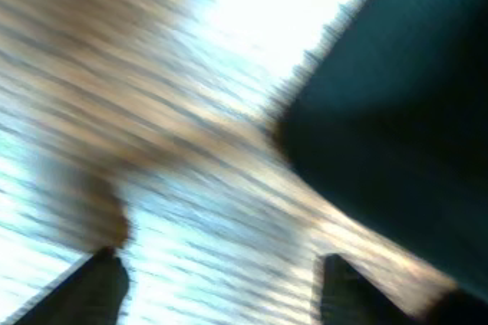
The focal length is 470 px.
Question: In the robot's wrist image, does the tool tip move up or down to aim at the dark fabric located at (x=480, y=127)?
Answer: Up.

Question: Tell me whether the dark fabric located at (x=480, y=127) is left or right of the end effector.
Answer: Right.

